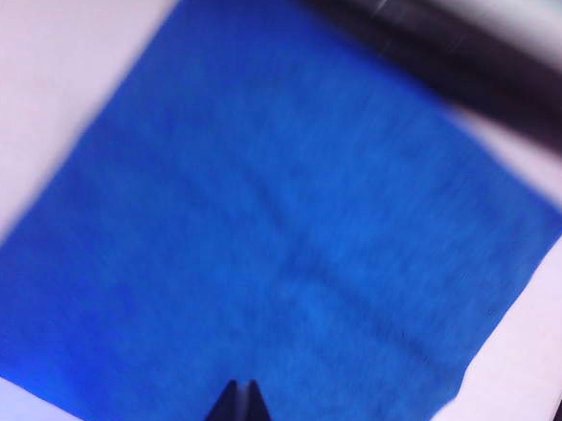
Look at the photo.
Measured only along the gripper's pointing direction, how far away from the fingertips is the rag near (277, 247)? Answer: Approximately 166 millimetres
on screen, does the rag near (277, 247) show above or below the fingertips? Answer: Above
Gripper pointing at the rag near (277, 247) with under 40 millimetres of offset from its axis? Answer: No
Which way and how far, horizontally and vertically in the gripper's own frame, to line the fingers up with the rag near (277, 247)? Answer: 2 millimetres right, 81 millimetres down
